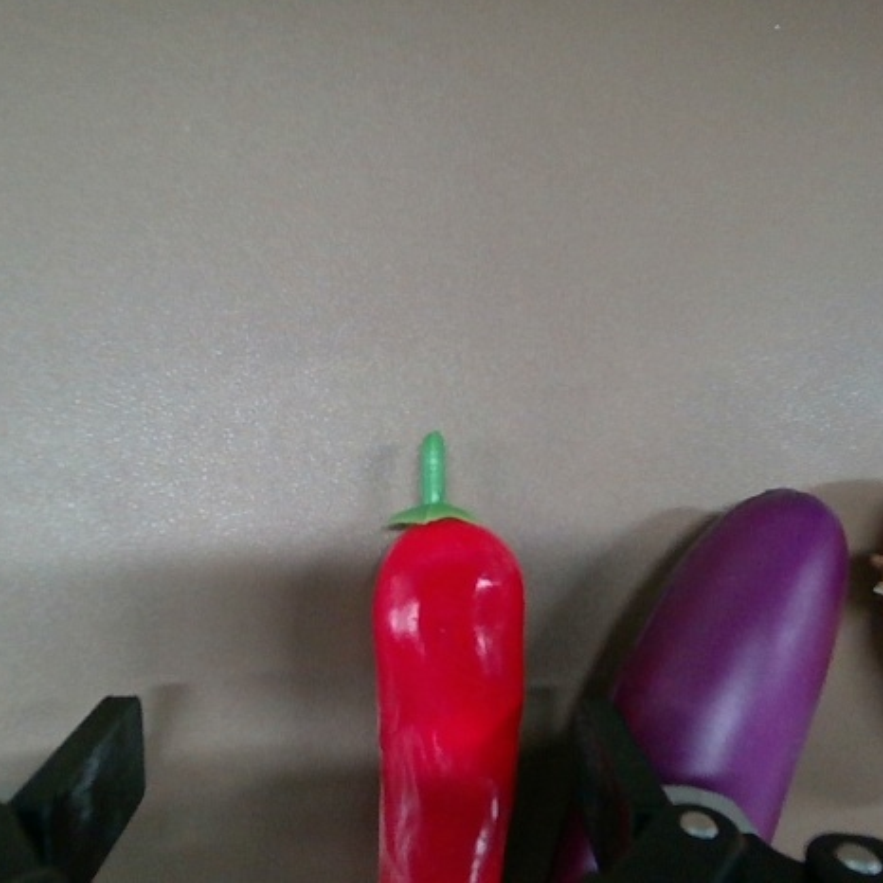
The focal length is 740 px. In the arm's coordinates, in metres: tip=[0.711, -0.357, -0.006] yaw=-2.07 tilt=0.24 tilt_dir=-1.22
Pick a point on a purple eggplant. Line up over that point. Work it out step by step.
Purple eggplant: at (736, 664)
Spot straight below the gripper: (361, 714)
Gap right in the picture ≈ 0.072 m
Gap up in the picture ≈ 0.013 m
Picture right, in the arm's axes = (cos(yaw), sin(yaw)) = (cos(-2.07), sin(-2.07)) = (-0.479, -0.878)
Picture up, in the arm's axes = (-sin(yaw), cos(yaw)) = (0.878, -0.479)
Move = gap right * picture right + gap up * picture up = 0.072 * (-0.479, -0.878) + 0.013 * (0.878, -0.479) = (-0.023, -0.069) m
Target = tip + move = (0.711, -0.357) + (-0.023, -0.069) = (0.688, -0.426) m
Distance to move = sqrt((-0.023)^2 + (-0.069)^2) = 0.073 m
Already lined up (within 0.02 m)? 0.073 >= 0.02, so no
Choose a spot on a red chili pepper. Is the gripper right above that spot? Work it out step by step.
Red chili pepper: at (450, 694)
Spot straight below the gripper: (361, 714)
Gap right in the picture ≈ 0.015 m
Gap up in the picture ≈ 0.009 m
Picture right, in the arm's axes = (cos(yaw), sin(yaw)) = (cos(-2.07), sin(-2.07)) = (-0.479, -0.878)
Picture up, in the arm's axes = (-sin(yaw), cos(yaw)) = (0.878, -0.479)
Move = gap right * picture right + gap up * picture up = 0.015 * (-0.479, -0.878) + 0.009 * (0.878, -0.479) = (0.001, -0.017) m
Target = tip + move = (0.711, -0.357) + (0.001, -0.017) = (0.712, -0.374) m
Distance to move = sqrt(0.001^2 + (-0.017)^2) = 0.017 m
Lined up (within 0.02 m)? 0.017 < 0.02, so yes
